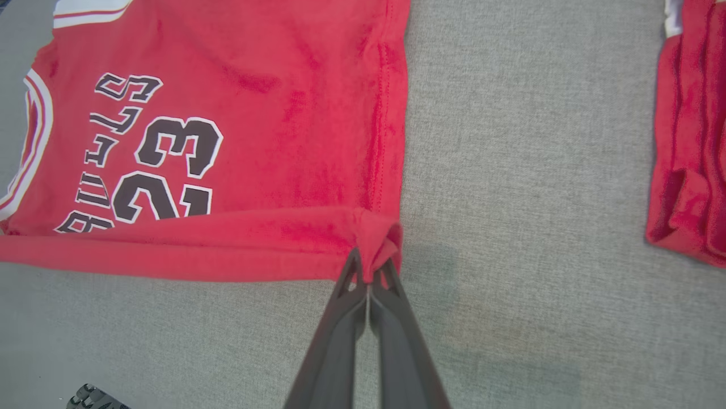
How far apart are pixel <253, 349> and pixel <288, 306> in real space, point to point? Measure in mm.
about 38 mm
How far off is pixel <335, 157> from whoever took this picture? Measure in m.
about 0.167 m
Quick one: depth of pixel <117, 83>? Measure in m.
about 0.227 m
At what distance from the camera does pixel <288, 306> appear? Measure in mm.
about 173 mm
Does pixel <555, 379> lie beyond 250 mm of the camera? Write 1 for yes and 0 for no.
0
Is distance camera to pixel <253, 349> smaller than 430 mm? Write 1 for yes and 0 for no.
1
